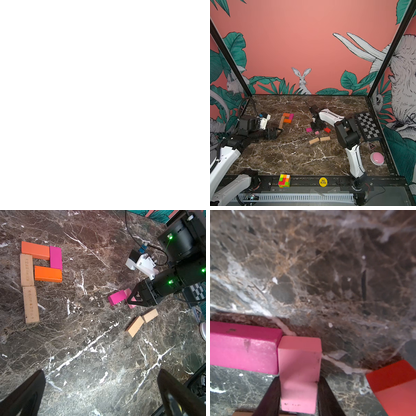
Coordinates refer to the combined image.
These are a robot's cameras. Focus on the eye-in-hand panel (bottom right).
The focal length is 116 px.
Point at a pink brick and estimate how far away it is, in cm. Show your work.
Location: (299, 365)
Edge pixels: (278, 373), (319, 376)
Apparent size = √((319 − 278)² + (376 − 373)²) = 41 px
Real size ≈ 2.9 cm
Distance = focal length × real size ÷ apparent size = 116 × 2.9 ÷ 41 = 8.2 cm
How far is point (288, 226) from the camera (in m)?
0.06
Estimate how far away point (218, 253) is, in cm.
7.2
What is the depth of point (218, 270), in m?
0.08
